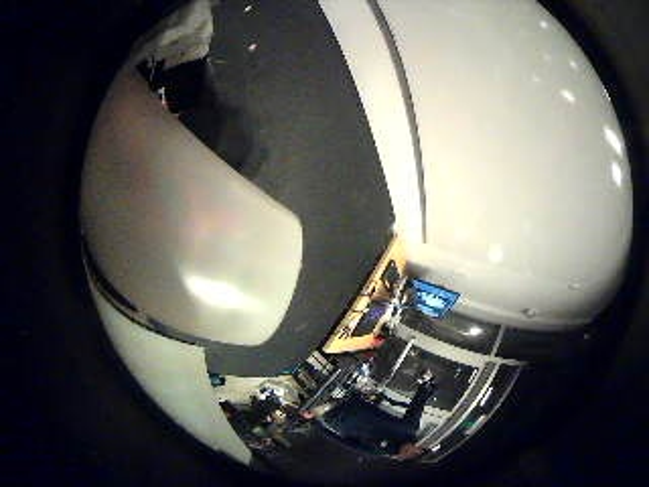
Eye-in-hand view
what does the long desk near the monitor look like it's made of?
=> it looks like it has a light wood or wood-effect top.
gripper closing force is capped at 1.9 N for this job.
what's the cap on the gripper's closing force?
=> 1.9 N
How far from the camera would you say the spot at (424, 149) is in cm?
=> 48.1 centimeters
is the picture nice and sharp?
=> no, it's rather soft and grainy, with strong fisheye distortion and dark edges.
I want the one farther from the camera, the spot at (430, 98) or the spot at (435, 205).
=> the spot at (435, 205)
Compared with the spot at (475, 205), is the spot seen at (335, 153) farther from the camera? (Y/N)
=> N
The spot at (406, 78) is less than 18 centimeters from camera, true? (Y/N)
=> N
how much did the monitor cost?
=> can't tell from a photo
